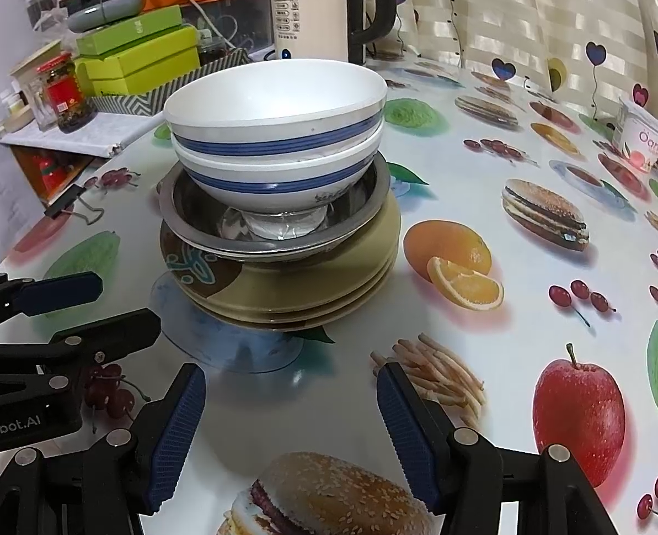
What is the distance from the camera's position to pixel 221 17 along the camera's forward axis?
1.611ft

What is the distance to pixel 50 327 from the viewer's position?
0.184m

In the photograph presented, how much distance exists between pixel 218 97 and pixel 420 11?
1.840 ft

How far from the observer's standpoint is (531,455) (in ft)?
0.234

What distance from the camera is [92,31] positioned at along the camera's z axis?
342 mm

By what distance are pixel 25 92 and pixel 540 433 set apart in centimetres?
83.9

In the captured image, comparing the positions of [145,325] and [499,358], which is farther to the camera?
[499,358]

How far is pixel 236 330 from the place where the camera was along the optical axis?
18.8cm

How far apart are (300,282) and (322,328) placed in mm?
34

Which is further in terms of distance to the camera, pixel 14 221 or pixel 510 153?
pixel 14 221

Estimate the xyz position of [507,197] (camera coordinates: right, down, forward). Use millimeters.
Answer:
(162, -63, 272)

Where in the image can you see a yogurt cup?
(645, 139)

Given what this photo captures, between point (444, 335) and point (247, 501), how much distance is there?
138 millimetres

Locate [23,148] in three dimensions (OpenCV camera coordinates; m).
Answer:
(-0.863, -0.365, 0.634)

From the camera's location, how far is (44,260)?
22.7cm

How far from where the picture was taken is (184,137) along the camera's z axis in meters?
0.128

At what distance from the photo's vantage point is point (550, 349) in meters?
0.178

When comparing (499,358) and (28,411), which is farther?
(499,358)
